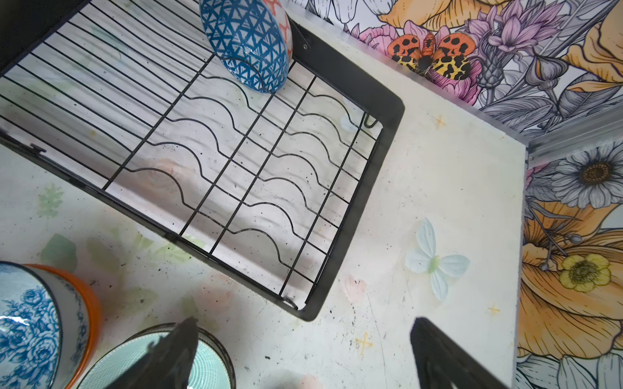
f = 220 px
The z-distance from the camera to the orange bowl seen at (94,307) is 189 mm.
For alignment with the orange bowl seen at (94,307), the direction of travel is left.
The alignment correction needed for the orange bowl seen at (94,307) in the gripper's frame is 182 mm left and 71 mm down.
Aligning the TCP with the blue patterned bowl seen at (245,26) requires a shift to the left.
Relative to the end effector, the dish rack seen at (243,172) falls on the left.
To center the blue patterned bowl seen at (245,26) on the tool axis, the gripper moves 61 mm left and 144 mm up.
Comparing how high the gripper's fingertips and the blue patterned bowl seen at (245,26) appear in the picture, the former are lower.
